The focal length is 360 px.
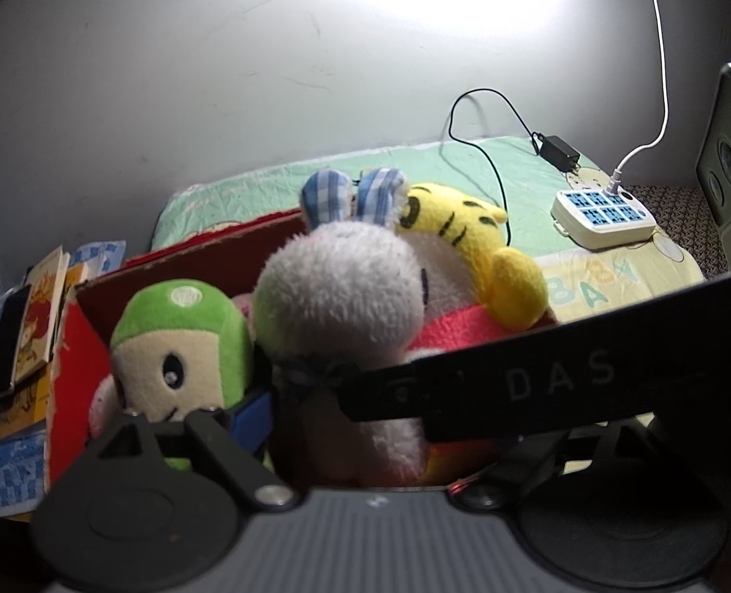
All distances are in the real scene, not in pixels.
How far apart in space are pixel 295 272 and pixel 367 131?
1.586ft

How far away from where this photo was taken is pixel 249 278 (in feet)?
0.816

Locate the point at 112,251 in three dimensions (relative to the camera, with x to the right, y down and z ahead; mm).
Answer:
(-393, -71, 447)

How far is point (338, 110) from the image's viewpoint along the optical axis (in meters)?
0.502

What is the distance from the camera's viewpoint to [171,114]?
1.386 feet

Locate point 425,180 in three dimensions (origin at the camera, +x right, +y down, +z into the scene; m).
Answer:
(0.087, -0.169, 0.496)

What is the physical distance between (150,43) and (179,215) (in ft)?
0.879

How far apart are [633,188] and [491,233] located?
932mm

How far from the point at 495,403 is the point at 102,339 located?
281 millimetres

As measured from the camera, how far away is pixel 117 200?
0.483 meters

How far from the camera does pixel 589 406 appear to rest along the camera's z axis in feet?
0.171

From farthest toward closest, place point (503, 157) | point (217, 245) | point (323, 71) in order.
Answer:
point (503, 157), point (323, 71), point (217, 245)

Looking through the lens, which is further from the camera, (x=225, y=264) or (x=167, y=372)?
(x=225, y=264)

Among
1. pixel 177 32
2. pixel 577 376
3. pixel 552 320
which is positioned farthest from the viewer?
pixel 177 32

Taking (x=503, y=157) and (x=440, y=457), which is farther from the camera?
(x=503, y=157)

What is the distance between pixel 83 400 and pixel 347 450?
0.178 metres

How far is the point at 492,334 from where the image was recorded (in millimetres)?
167

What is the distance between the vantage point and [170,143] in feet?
1.489

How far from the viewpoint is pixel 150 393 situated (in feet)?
0.386

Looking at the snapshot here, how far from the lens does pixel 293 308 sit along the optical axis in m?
0.132

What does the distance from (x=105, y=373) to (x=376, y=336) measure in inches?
8.65

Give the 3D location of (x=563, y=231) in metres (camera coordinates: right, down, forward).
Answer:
(0.260, -0.087, 0.414)

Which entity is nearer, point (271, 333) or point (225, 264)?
point (271, 333)
